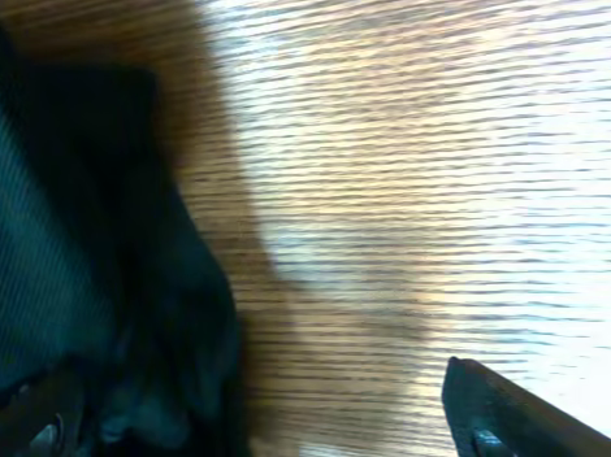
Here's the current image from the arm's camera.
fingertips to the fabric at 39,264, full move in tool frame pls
From the current fingertip position, the fabric at 39,264 is reached by moving 1.8 inches to the left, 1.2 inches up and 0.1 inches back.
